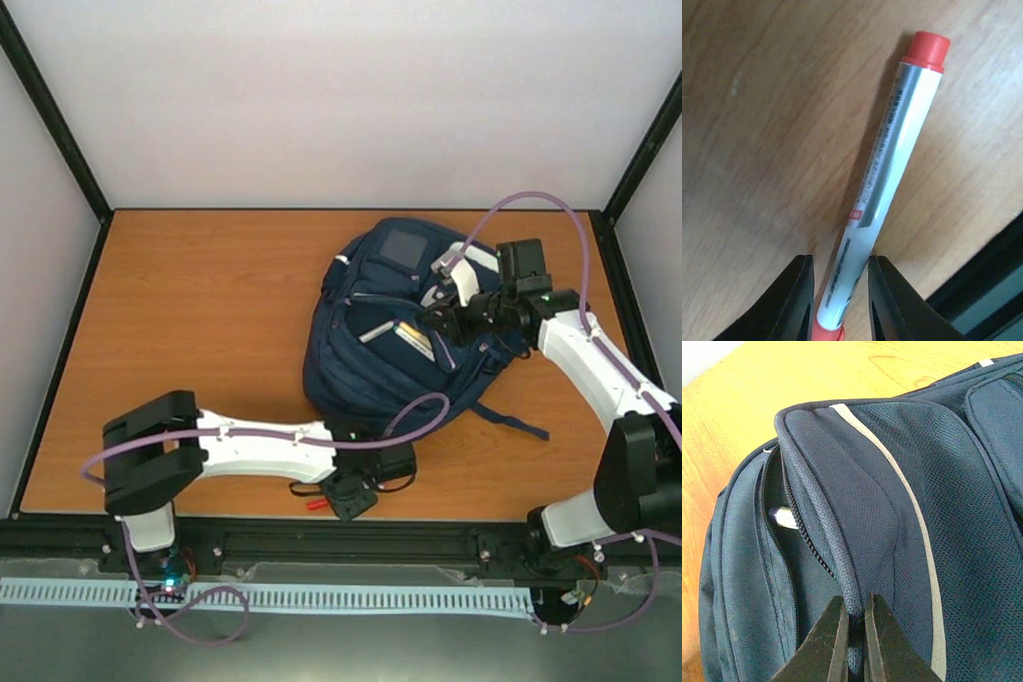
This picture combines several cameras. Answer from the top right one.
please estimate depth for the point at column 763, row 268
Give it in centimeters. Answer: It's about 10.3cm away.
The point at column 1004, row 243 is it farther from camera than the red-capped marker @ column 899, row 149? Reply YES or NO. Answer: YES
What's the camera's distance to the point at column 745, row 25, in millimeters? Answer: Roughly 72mm.
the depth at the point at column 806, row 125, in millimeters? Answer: Depth: 81mm.
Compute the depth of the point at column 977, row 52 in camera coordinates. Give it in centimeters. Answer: That's 7.2cm.
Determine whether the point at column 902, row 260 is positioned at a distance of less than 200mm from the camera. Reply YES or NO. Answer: YES
